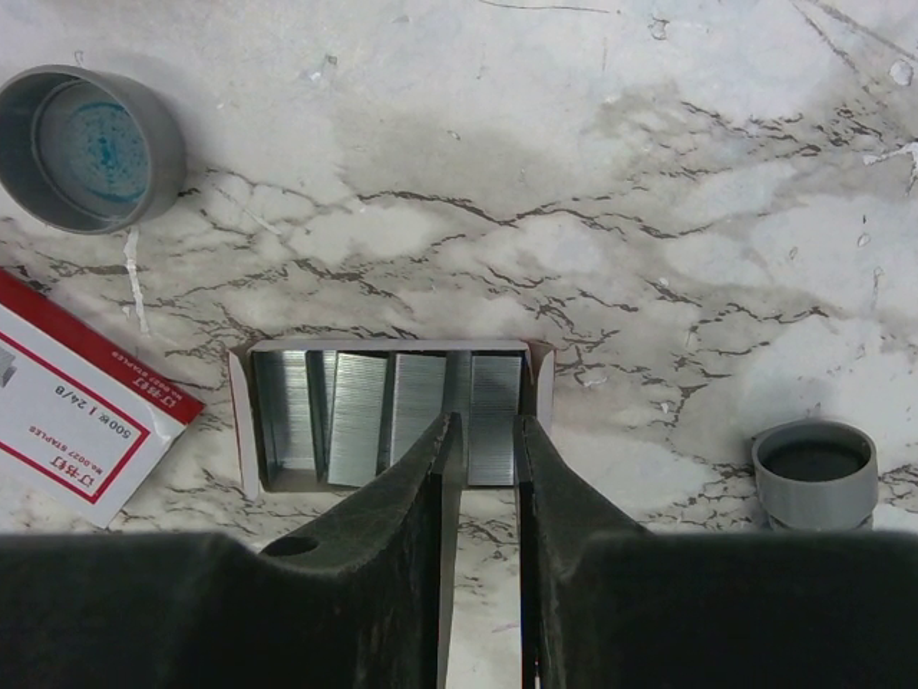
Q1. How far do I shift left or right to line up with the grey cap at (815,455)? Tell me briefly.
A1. 8.5cm right, approximately.

